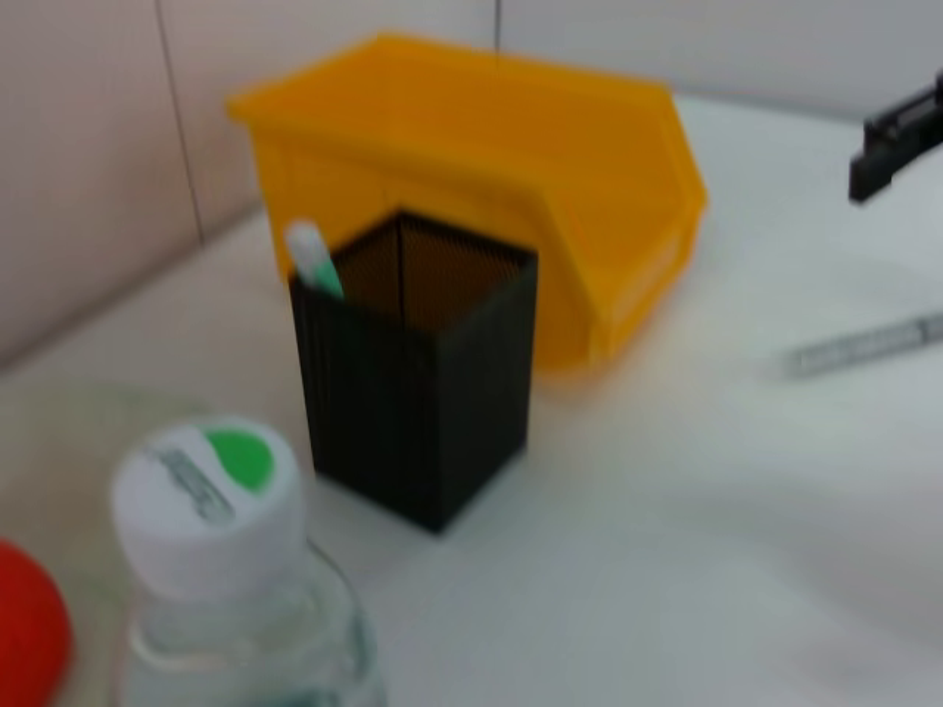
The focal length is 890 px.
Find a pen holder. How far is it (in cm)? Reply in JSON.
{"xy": [420, 368], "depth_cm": 32.4}
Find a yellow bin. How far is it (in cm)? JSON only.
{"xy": [472, 177], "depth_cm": 39.9}
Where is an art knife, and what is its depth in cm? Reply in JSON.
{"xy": [861, 346], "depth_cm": 47.0}
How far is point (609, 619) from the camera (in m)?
0.344
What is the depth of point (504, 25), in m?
0.843
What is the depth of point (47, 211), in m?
0.475
